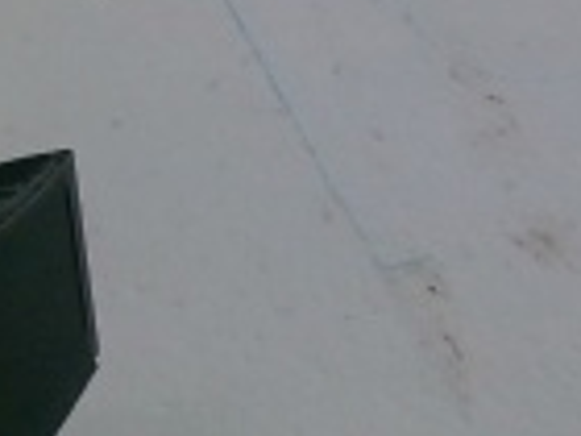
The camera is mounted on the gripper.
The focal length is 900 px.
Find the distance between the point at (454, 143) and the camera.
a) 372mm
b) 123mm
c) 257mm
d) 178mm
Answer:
c) 257mm
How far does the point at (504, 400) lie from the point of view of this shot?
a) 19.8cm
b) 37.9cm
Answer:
a) 19.8cm
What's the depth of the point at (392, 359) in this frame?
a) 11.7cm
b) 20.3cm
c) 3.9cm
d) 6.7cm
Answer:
b) 20.3cm
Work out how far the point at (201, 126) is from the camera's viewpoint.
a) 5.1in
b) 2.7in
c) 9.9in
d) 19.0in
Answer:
c) 9.9in
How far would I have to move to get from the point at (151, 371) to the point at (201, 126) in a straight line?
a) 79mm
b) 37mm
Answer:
a) 79mm
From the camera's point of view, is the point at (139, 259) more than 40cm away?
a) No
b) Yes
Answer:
a) No
